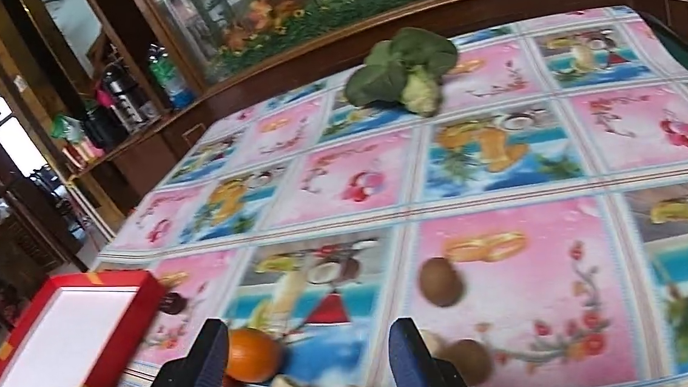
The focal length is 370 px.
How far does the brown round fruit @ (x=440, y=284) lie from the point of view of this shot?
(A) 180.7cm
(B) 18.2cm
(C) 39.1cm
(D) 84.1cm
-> (B)
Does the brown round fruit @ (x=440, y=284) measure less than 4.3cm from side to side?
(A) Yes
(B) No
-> (A)
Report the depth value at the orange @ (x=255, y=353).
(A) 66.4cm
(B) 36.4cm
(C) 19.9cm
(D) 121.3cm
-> (C)
